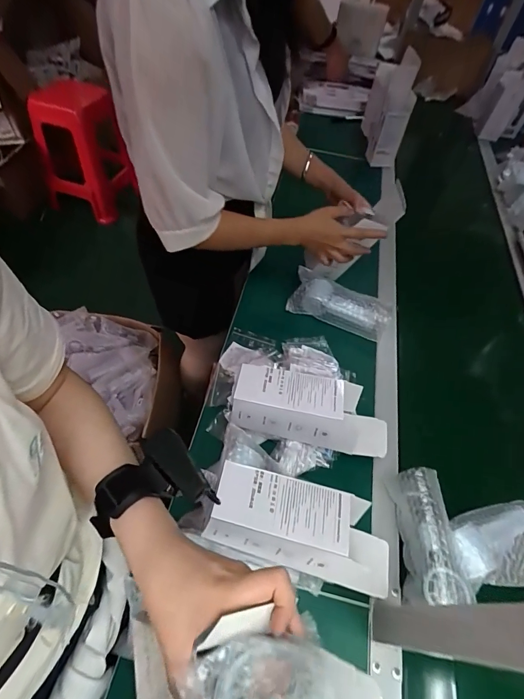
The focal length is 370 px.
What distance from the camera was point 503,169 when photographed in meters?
1.115

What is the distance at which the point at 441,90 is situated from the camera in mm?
1443

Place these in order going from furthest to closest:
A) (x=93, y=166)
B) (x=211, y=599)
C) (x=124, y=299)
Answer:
(x=124, y=299)
(x=93, y=166)
(x=211, y=599)

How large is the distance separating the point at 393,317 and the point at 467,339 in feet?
1.609

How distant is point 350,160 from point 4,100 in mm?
1523

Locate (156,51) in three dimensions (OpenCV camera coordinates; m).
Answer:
(-0.109, -0.307, 0.374)

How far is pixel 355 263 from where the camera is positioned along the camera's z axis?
29.79 inches

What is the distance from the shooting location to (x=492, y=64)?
127.2 centimetres

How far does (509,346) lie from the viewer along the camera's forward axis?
1.003 m

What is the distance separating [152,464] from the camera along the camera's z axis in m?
0.324

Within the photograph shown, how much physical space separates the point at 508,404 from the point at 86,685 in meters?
1.053

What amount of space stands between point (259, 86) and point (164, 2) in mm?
163

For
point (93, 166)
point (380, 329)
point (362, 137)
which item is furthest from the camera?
point (93, 166)

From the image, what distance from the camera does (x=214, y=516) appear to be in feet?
1.344

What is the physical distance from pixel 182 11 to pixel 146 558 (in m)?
0.491

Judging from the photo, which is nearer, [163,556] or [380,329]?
[163,556]

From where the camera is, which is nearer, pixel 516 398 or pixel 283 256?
pixel 283 256

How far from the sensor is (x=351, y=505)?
0.467 metres

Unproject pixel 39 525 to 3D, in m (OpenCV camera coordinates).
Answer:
(-0.155, 0.122, 0.253)

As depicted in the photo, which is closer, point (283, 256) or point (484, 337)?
point (283, 256)

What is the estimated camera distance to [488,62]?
126.2cm

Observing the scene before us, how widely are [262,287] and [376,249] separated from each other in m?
0.267

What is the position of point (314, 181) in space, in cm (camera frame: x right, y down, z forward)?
(10.9, -35.1, 77.0)
